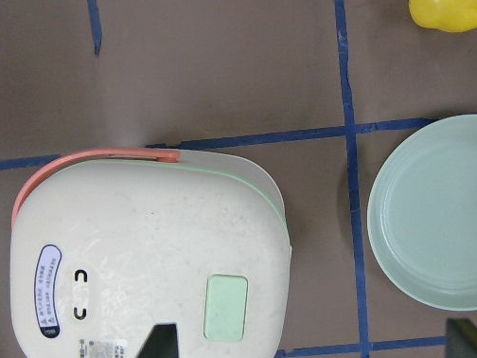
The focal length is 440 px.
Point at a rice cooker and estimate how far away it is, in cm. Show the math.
Location: (150, 257)
Edge pixels: (9, 273), (289, 273)
Size in pixels = 289 - 9 = 280 px
True size ≈ 18.5 cm
Distance = focal length * true size / size in pixels = 440 * 18.5 / 280 = 29.1 cm
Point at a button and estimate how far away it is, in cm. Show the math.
Location: (225, 307)
Edge pixels: (223, 342), (228, 275)
Size in pixels = sqrt((228 - 223)^2 + (342 - 275)^2) = 67 px
True size ≈ 4.6 cm
Distance = focal length * true size / size in pixels = 440 * 4.6 / 67 = 30.2 cm
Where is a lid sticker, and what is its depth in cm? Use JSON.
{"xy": [103, 354], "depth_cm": 29.0}
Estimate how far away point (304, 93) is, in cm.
44.5
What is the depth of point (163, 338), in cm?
13.4
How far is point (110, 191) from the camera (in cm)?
28.1
